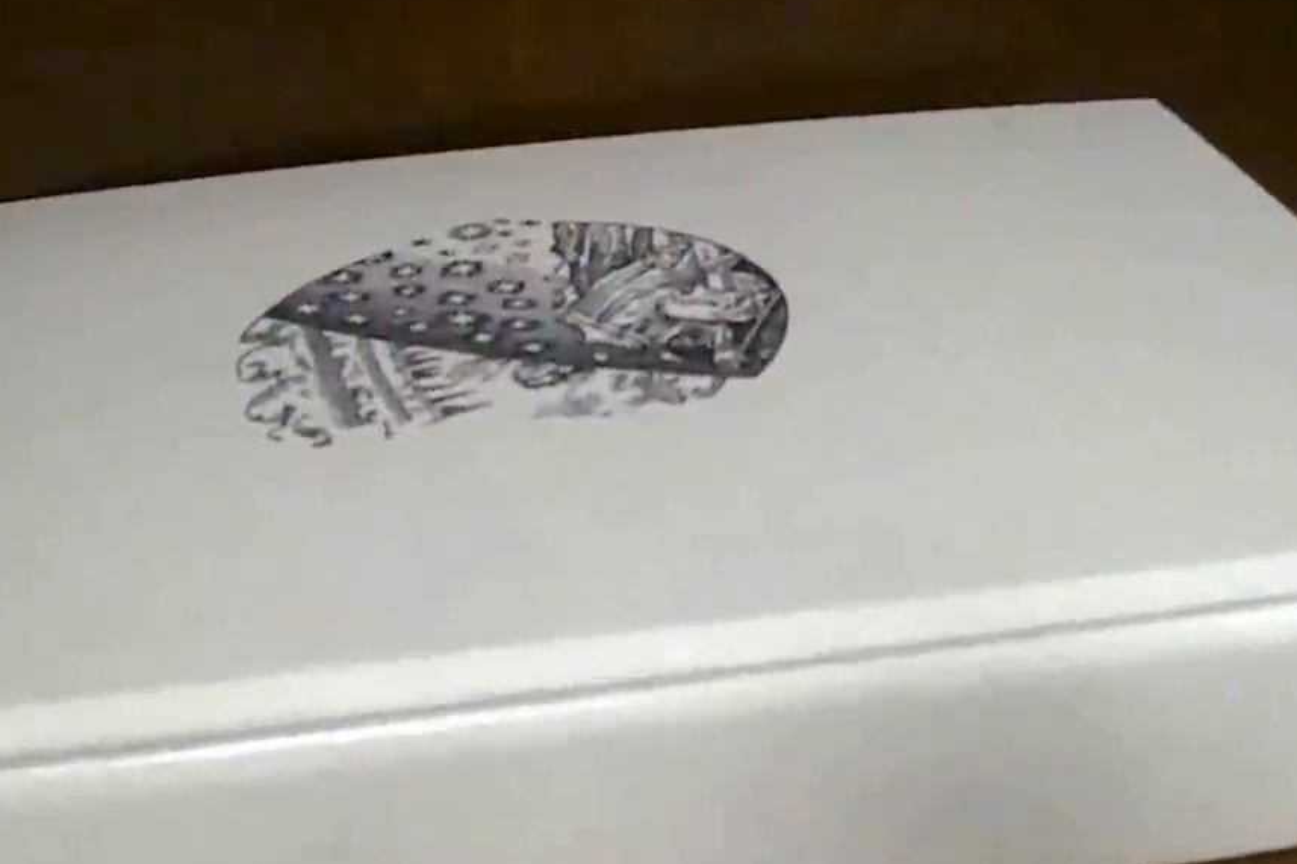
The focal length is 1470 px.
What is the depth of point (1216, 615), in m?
0.134
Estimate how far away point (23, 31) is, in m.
0.237
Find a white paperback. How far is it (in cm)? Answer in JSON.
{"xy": [398, 566], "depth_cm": 14.2}
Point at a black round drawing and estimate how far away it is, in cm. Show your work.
Location: (547, 317)
Edge pixels: (237, 349), (782, 292)
Size in pixels = √((782 - 237)² + (349 - 292)²) = 548 px
Real size ≈ 7.3 cm
Distance from the camera = focal length × real size / size in pixels = 1470 × 7.3 / 548 = 19.6 cm
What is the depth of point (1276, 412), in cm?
16.4
